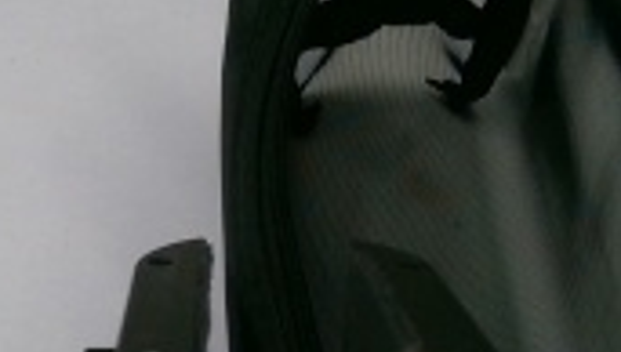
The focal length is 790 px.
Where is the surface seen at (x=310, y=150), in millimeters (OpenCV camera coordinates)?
(-1, -6, 203)

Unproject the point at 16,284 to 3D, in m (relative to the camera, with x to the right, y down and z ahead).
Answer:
(-0.069, 0.025, 0.177)

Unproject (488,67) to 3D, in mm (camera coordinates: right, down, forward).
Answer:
(43, -26, 207)

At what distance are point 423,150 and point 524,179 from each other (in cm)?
2.5

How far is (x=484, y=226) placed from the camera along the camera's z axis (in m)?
0.196

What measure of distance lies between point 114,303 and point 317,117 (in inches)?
2.81

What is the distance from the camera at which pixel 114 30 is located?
227mm

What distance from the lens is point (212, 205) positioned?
0.195 m

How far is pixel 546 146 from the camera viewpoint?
0.200 meters

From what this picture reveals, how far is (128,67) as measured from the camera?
0.219 metres

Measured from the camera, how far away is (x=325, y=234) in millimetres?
189

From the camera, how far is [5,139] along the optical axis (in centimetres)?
20.2

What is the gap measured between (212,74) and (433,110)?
2.36 inches

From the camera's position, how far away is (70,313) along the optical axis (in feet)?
0.572

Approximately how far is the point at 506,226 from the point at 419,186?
22 millimetres

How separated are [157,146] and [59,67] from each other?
0.133 feet

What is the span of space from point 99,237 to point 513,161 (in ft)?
0.340

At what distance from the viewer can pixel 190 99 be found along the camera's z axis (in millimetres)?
214
